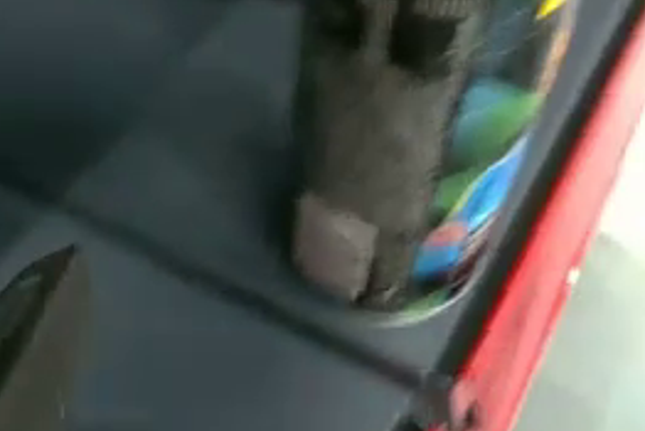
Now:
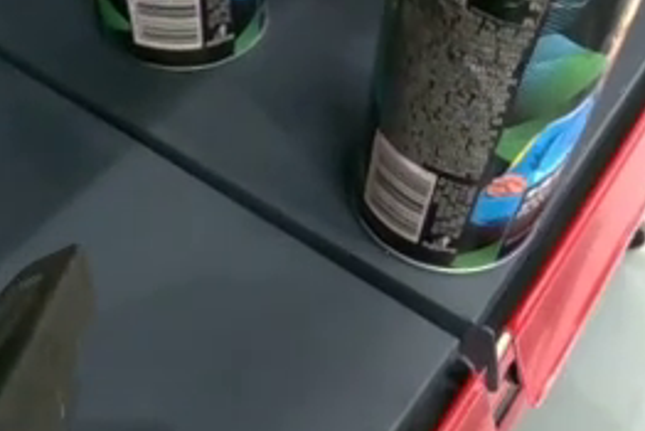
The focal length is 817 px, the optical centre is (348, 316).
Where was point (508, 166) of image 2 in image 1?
[447, 214]
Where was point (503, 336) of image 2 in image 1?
[457, 385]
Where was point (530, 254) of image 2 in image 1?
[481, 290]
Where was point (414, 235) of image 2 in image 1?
[356, 290]
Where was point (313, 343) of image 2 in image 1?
[257, 416]
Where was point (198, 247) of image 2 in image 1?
[125, 320]
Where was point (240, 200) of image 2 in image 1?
[167, 262]
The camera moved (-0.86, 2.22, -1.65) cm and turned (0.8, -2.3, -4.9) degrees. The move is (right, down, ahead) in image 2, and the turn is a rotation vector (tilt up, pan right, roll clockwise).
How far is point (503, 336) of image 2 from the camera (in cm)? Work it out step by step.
In image 1: (457, 385)
Lens distortion: small
With the camera's turn undone = (457, 385) rotated by (-0.8, 2.3, 4.9) degrees = (484, 407)
Shift in y = 407 - 336 = 71 px
Pixels from centre = 407 - 316 = 91 px
Depth = (focal length * move down - pixels from centre * move ahead) / shift = (817 * 2.22 - 91 * (-1.65)) / 71 = (1813.74 - (-150.15)) / 71 = 1963.89 / 71 = 27.7 cm
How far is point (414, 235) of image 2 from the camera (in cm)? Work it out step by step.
In image 1: (356, 290)
Lens distortion: small
With the camera's turn undone = (356, 290) rotated by (-0.8, 2.3, 4.9) degrees = (390, 304)
Shift in y = 304 - 235 = 69 px
Pixels from centre = 304 - 316 = -12 px
Depth = (focal length * move down - pixels from centre * move ahead) / shift = (817 * 2.22 - (-12) * (-1.65)) / 69 = (1813.74 - 19.8) / 69 = 1793.94 / 69 = 26.0 cm
